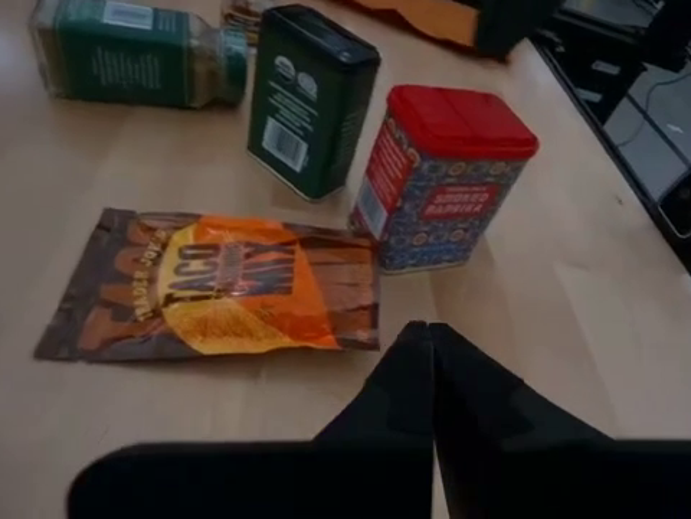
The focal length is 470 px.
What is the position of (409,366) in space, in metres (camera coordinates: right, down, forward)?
(0.011, 0.019, 0.080)

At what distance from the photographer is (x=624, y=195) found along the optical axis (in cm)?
36.2

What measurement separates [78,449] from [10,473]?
17 mm

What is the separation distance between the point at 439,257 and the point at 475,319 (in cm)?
3.8

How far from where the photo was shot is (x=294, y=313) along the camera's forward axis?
0.188m

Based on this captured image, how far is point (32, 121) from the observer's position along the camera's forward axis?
0.839ft

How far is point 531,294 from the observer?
0.254m

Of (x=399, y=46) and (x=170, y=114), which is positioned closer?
(x=170, y=114)

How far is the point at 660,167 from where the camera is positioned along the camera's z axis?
2296 millimetres

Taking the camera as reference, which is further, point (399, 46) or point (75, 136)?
point (399, 46)

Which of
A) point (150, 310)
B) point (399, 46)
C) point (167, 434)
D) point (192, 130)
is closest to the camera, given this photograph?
point (167, 434)

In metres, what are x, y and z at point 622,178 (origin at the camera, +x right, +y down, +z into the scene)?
(0.240, -0.071, 0.382)

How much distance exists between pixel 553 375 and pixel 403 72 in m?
0.299

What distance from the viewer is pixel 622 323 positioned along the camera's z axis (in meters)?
0.256

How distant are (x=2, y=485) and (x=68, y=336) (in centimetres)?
5.1

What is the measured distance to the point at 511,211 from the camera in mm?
306

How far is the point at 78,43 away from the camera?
25.5 cm
